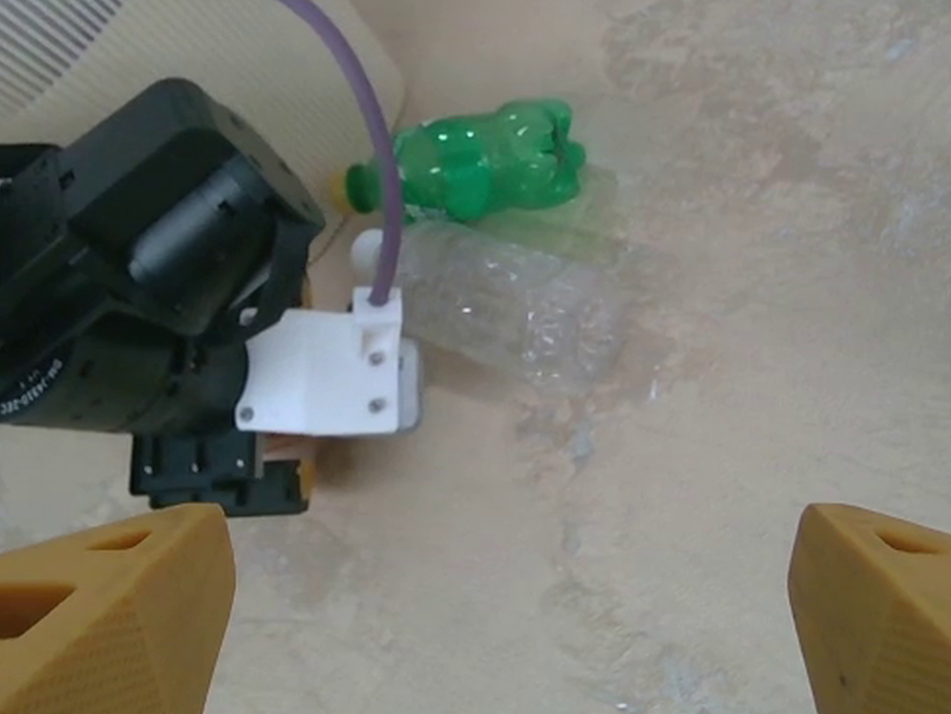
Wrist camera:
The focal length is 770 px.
**Give me the fingertip distance to the green bottle. Report lengths in cm. Digits only.**
34.5

